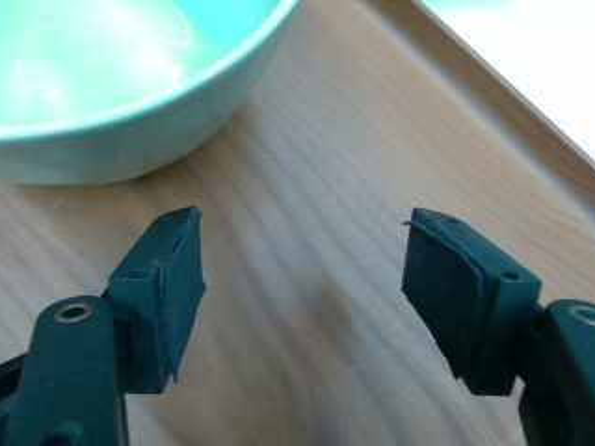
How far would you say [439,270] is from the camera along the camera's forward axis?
88 millimetres

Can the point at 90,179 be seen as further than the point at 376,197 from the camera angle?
No

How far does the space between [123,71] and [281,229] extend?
0.241ft

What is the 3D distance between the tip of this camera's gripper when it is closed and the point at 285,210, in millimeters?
25

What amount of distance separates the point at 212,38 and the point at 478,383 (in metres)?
0.126

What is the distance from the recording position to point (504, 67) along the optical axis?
0.173m

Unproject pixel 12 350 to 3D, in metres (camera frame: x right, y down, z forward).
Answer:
(-0.080, 0.036, 0.107)

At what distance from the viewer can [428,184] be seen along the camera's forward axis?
0.485 feet

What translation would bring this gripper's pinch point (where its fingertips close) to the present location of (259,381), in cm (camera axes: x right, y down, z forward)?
(-1.2, 4.0, 0.5)

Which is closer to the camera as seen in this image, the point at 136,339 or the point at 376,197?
the point at 136,339

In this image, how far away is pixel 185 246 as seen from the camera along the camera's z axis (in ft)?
0.267

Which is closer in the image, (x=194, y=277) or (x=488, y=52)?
(x=194, y=277)

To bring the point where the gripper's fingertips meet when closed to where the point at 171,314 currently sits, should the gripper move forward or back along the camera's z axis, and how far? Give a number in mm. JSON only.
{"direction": "back", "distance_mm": 40}

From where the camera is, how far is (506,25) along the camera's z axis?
7.11 inches

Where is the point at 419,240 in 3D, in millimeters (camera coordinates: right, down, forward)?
(28, 4, 95)

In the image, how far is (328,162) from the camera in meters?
0.143

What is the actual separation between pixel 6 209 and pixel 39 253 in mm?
18

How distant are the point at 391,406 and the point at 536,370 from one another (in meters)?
0.063

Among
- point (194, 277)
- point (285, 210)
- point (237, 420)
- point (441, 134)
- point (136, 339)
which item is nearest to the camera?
point (136, 339)

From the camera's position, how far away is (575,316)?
68 millimetres

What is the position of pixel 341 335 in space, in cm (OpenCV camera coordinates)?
(1.3, 3.5, 12.6)

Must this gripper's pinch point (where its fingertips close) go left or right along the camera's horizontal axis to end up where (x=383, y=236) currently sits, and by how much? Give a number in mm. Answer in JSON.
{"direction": "right", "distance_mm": 28}

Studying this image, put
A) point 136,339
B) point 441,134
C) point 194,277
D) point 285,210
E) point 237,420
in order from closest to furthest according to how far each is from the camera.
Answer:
point 136,339 → point 194,277 → point 237,420 → point 285,210 → point 441,134

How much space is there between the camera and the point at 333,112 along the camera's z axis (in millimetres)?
149

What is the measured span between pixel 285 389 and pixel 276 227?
0.162 feet

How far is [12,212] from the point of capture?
4.60 inches

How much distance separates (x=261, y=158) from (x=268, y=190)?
0.039 ft
